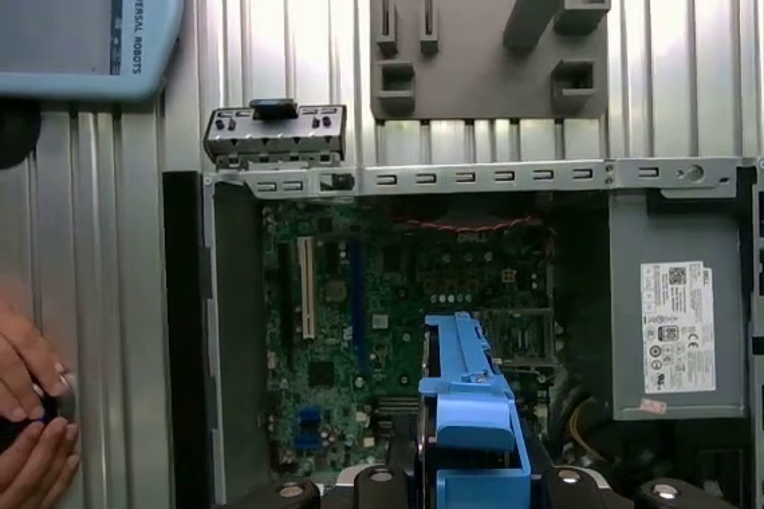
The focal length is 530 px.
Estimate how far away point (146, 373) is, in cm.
47.8
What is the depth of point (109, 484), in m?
0.480
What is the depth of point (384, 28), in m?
0.444
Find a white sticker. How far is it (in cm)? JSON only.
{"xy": [677, 302], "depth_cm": 31.3}
